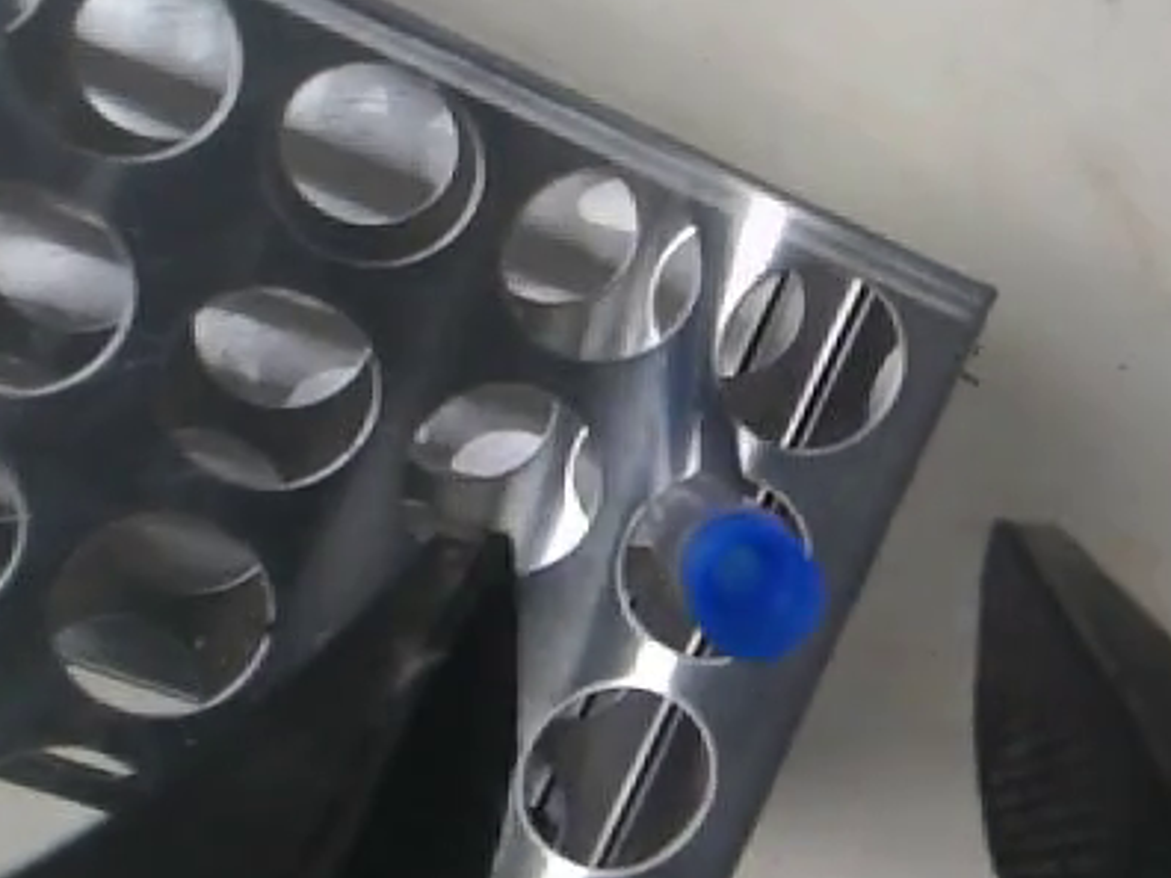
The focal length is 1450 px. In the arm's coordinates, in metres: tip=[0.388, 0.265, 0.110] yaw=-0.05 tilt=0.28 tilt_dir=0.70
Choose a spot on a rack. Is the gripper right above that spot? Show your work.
Rack: pixel (264, 184)
Spot straight below the gripper: (728, 576)
Gap right in the image ~ -0.042 m
Gap up in the image ~ 0.031 m
Image right, in the arm's axes = (cos(yaw), sin(yaw)) = (cos(-0.05), sin(-0.05)) = (0.999, -0.050)
Image up, in the arm's axes = (-sin(yaw), cos(yaw)) = (0.050, 0.999)
Move = gap right * image right + gap up * image up = -0.042 * (0.999, -0.050) + 0.031 * (0.050, 0.999) = (-0.040, 0.033) m
Goal = tip + move = (0.388, 0.265) + (-0.040, 0.033) = (0.348, 0.298) m
Length of the move = sqrt((-0.040)**2 + 0.033**2) = 0.052 m
Lined up (within 0.02 m)? 0.052 >= 0.02, so no
